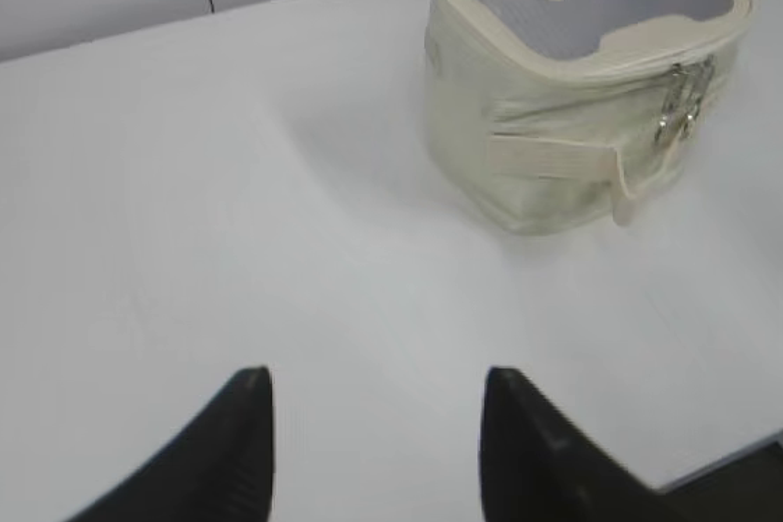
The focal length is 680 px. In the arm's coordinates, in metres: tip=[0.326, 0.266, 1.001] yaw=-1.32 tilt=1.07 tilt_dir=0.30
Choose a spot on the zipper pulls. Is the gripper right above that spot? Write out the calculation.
Zipper pulls: at (673, 98)
Where the gripper would land: below the picture
Offset right in the picture: about 0.164 m
Offset up in the picture: about 0.261 m
Picture right, in the arm's axes = (cos(yaw), sin(yaw)) = (cos(-1.32), sin(-1.32)) = (0.248, -0.969)
Picture up, in the arm's axes = (-sin(yaw), cos(yaw)) = (0.969, 0.248)
Move = offset right * picture right + offset up * picture up = 0.164 * (0.248, -0.969) + 0.261 * (0.969, 0.248) = (0.294, -0.094) m
Goal = tip + move = (0.326, 0.266) + (0.294, -0.094) = (0.620, 0.172) m
Length of the move = sqrt(0.294^2 + (-0.094)^2) = 0.309 m
Lined up (within 0.02 m)? 0.309 >= 0.02, so no
